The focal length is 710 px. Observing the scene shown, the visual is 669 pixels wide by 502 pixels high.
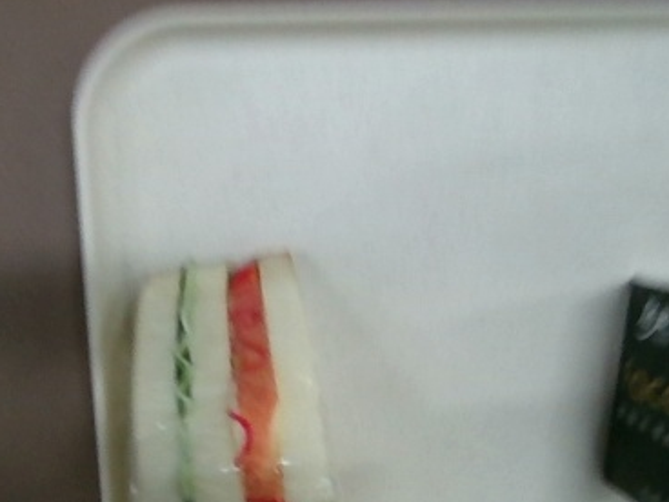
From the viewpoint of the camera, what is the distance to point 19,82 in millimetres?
220

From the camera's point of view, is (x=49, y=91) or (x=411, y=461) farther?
(x=411, y=461)

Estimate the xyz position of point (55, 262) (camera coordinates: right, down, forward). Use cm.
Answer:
(-9.2, 0.4, 22.5)

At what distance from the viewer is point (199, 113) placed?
229 mm

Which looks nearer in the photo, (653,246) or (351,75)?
(351,75)

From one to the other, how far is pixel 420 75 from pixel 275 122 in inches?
2.03

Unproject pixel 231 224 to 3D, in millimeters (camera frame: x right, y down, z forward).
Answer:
(-34, -9, 233)

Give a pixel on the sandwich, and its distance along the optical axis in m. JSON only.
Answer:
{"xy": [233, 470], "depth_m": 0.178}

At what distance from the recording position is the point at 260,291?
0.718 ft

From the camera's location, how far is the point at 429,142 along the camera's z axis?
0.24 metres

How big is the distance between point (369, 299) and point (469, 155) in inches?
2.34

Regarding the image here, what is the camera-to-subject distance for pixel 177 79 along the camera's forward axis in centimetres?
22.7

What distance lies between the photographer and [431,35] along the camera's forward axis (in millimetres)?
239

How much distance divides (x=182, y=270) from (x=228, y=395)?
5.4cm

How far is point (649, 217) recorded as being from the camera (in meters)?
0.26

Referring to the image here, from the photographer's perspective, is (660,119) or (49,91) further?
(660,119)

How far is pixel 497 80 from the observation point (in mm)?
244

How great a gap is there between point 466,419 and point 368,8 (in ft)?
0.47
